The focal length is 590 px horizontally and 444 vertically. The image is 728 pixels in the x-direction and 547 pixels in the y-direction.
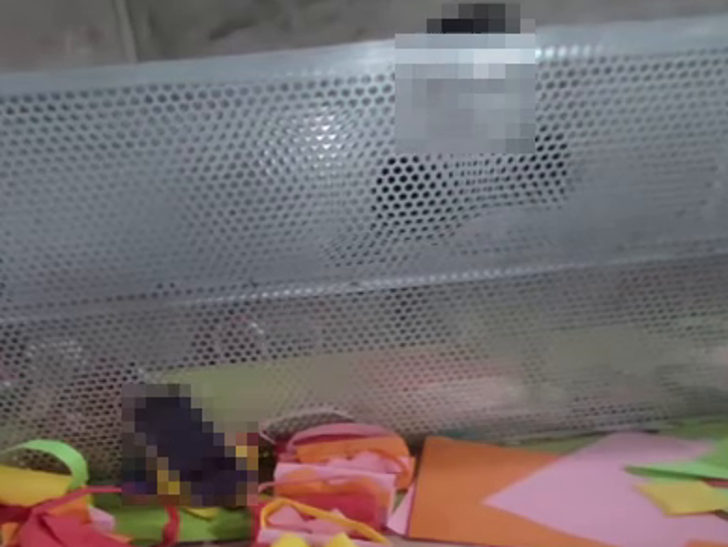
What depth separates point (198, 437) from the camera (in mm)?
573

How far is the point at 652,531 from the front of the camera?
49.2 centimetres

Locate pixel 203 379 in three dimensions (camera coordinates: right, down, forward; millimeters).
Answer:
(-191, 160, 703)

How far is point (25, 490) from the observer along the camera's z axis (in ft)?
1.560

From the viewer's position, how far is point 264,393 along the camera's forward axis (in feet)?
2.390

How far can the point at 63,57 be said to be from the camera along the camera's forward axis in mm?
1721

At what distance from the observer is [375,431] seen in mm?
614

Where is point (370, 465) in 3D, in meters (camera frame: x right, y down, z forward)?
(0.015, 0.239, 0.551)

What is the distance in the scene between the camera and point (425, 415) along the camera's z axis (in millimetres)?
768

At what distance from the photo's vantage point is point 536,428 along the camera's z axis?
2.514ft

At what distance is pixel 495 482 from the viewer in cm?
58.7
